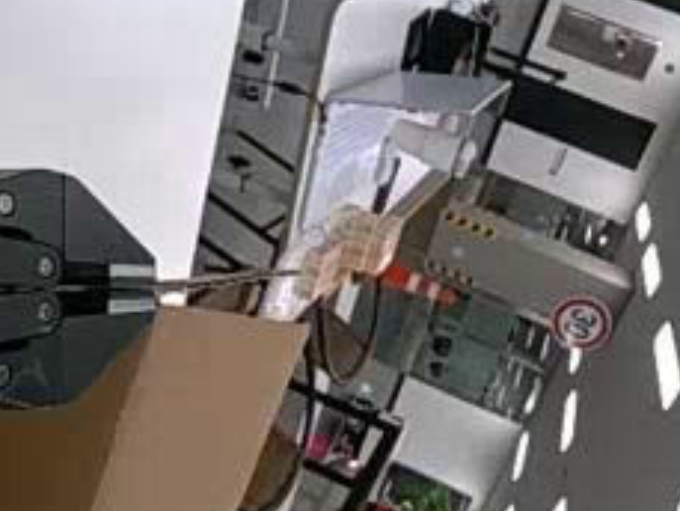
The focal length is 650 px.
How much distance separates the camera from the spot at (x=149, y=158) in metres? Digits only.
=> 0.48
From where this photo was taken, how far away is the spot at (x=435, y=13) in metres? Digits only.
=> 1.39
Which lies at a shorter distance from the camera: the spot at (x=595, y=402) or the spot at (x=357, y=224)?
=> spot at (x=357, y=224)
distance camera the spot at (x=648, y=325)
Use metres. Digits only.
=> 6.40
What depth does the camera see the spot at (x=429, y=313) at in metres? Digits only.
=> 12.54
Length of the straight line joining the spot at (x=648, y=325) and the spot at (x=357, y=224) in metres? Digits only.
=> 6.07
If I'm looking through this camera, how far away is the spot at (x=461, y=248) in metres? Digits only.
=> 8.59
